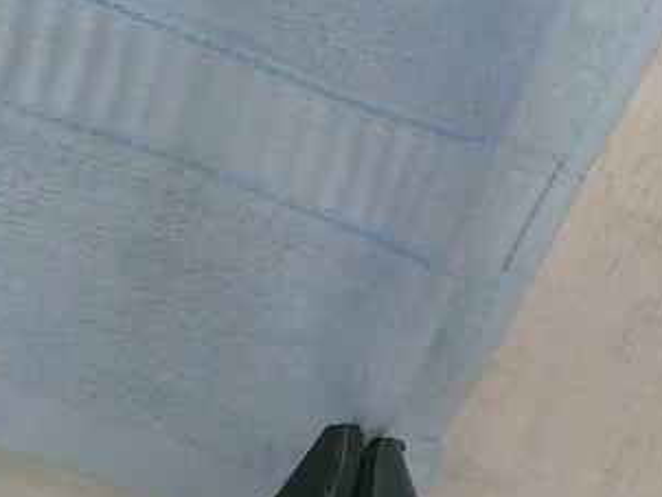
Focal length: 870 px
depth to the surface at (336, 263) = 0.18 m
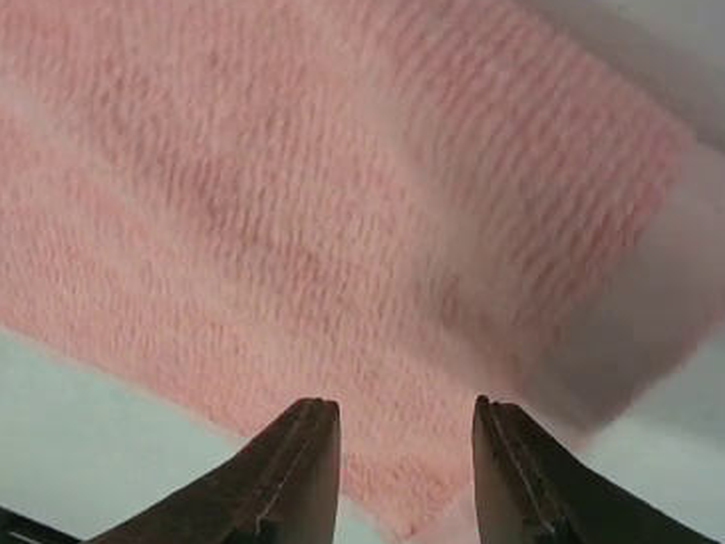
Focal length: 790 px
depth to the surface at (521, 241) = 0.13 m
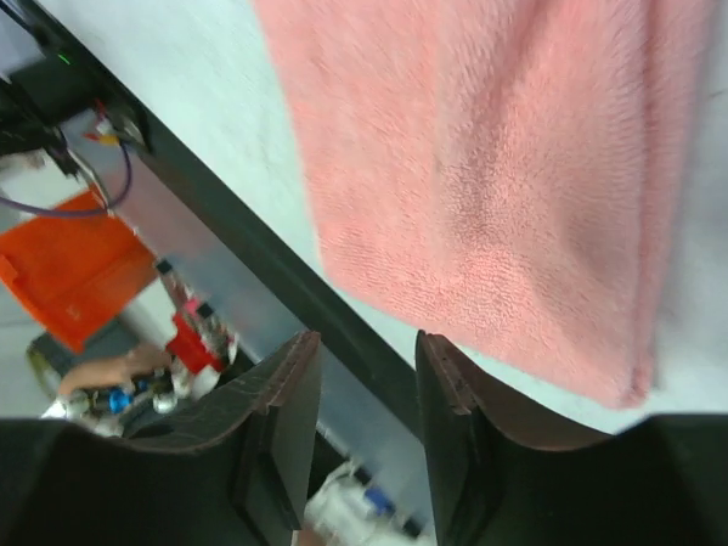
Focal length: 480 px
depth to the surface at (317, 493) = 1.10 m
